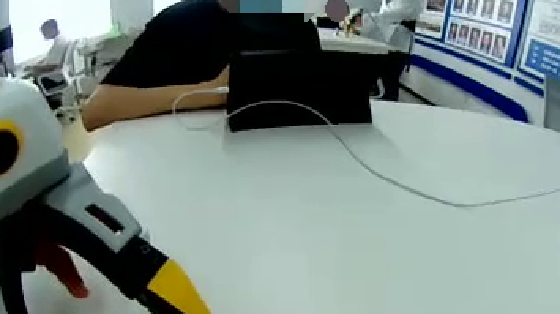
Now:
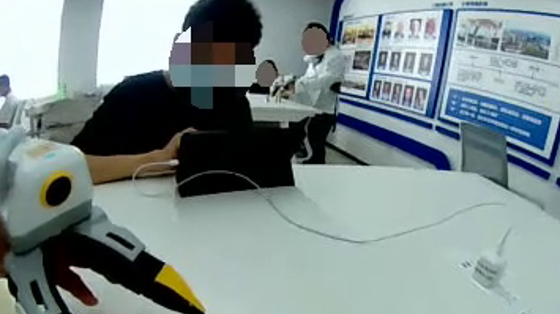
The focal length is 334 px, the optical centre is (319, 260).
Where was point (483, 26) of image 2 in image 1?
out of view
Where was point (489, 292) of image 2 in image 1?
out of view
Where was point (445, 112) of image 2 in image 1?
[525, 64]
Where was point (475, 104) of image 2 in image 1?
[558, 60]
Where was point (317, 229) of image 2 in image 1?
[402, 182]
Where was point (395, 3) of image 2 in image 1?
out of view
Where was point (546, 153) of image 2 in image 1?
out of view
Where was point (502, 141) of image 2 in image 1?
out of view
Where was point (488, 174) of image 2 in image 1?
out of view
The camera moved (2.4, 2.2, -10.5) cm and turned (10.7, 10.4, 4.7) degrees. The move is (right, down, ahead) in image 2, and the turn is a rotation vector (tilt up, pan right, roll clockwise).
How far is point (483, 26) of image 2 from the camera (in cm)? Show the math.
Match in image 1: out of view, so can't triangulate
Depth by eye ≈ 185.4 cm
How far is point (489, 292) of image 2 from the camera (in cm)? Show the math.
Match in image 1: out of view, so can't triangulate
Depth by eye ≈ 40.6 cm
